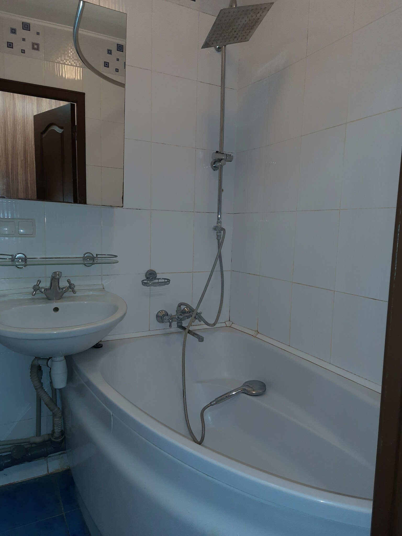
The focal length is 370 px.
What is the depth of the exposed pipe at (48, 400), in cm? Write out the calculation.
Edge pixels: (34, 358), (61, 440)
Real span ≈ 38.0 cm
Apparent span = √((61 − 34)² + (440 − 358)²) = 86 px
Distance from the camera = focal length × real span / apparent span = 370 × 38.0 / 86 = 163.5 cm
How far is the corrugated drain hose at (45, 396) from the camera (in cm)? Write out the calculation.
Edge pixels: (33, 358), (61, 440)
Real span ≈ 38.0 cm
Apparent span = √((61 − 33)² + (440 − 358)²) = 87 px
Distance from the camera = focal length × real span / apparent span = 370 × 38.0 / 87 = 161.6 cm
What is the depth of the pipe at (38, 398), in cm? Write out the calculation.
Edge pixels: (39, 367), (38, 436)
Real span ≈ 31.7 cm
Apparent span = √((39 − 38)² + (436 − 367)²) = 69 px
Distance from the camera = focal length × real span / apparent span = 370 × 31.7 / 69 = 170.0 cm
